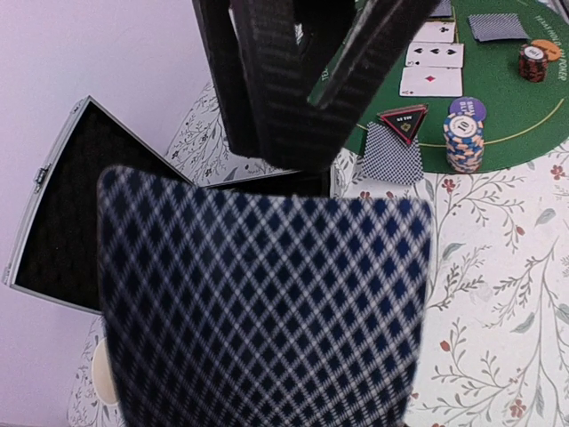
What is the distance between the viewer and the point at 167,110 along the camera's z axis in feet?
1.864

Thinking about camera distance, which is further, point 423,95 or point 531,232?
point 423,95

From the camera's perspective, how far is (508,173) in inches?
10.19

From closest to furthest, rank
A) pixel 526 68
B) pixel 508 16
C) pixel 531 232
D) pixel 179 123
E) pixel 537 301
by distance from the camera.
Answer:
pixel 537 301
pixel 531 232
pixel 526 68
pixel 508 16
pixel 179 123

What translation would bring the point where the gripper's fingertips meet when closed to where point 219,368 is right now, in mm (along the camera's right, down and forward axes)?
(-12, -22, -44)

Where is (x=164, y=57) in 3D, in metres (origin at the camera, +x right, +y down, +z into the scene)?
(-0.238, -0.308, 0.531)

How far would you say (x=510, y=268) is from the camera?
8.81 inches

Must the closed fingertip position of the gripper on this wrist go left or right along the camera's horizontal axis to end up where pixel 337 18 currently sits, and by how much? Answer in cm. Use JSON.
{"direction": "right", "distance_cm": 2.2}

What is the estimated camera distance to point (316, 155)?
0.067 meters

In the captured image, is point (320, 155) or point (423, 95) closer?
point (320, 155)

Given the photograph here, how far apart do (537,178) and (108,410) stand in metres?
0.680

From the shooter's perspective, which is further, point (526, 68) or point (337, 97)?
point (526, 68)

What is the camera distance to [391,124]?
34.4 centimetres

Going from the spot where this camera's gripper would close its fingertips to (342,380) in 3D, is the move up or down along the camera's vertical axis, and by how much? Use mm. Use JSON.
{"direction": "up", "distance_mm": 21}

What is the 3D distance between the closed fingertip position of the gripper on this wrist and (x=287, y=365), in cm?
5.0

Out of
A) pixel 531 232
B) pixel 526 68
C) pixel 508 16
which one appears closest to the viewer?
pixel 531 232

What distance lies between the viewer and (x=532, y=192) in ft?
0.776

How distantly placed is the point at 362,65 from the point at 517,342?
0.275 m

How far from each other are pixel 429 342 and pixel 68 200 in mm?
366

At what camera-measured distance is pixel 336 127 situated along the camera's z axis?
0.216 feet

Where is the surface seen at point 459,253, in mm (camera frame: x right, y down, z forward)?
(170, 43, 256)

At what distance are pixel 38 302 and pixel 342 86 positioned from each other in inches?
22.65

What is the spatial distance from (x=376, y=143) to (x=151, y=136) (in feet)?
1.406

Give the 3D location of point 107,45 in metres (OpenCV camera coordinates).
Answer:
(-0.313, -0.293, 0.426)

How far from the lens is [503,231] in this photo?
240mm

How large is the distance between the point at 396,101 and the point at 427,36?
0.150 meters

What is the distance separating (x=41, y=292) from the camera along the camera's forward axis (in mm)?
205
